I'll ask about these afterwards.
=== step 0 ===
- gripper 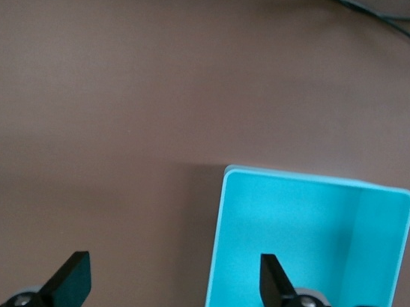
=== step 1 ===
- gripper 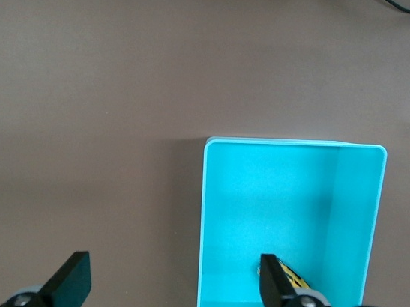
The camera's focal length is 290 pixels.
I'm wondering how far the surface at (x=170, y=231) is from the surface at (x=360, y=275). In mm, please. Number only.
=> 293
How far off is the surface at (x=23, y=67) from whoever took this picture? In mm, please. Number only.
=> 427
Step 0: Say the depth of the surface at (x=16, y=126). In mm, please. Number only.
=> 449
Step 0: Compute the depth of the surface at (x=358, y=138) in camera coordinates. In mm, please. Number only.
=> 456
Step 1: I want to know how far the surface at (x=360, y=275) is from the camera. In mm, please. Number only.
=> 416
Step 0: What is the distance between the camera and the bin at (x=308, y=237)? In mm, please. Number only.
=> 468
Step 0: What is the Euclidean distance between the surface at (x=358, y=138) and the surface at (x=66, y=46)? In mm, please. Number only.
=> 473
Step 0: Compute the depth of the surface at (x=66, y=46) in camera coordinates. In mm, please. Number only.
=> 438
